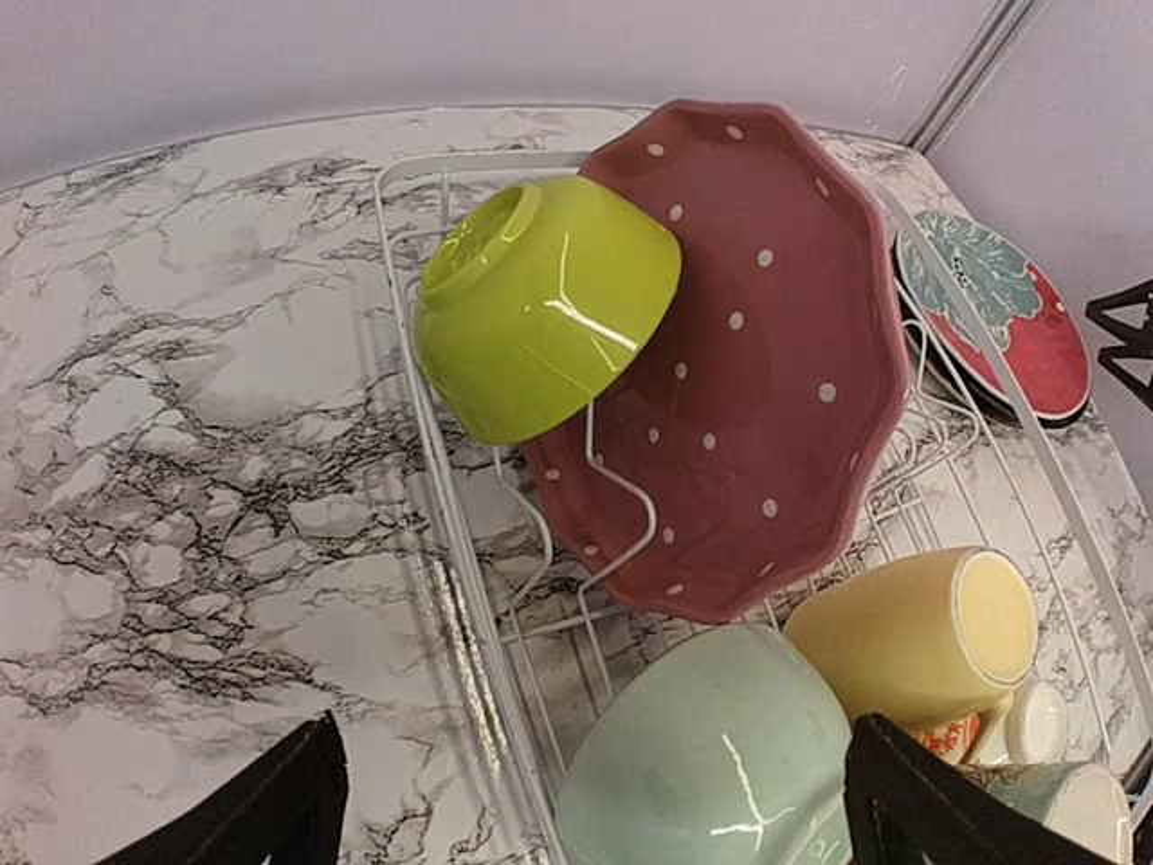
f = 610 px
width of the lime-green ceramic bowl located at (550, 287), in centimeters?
My estimate is 9 cm.

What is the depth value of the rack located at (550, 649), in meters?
Close to 0.27 m.

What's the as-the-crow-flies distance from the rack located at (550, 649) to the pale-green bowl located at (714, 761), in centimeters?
It comes to 12 cm.

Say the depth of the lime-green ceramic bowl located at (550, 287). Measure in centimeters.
19 cm from the camera.

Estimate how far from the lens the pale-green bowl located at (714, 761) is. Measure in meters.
It's roughly 0.16 m from the lens.

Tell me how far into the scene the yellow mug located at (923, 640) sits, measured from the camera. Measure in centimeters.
Estimated at 19 cm.

